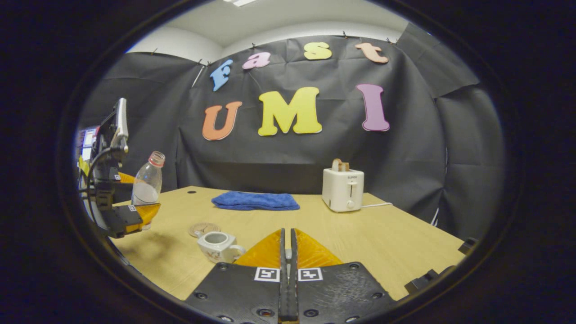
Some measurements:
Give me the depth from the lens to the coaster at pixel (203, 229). 31.5 centimeters
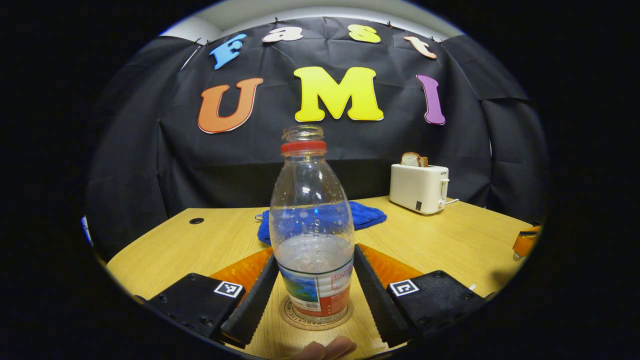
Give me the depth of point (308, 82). 49.6 centimeters
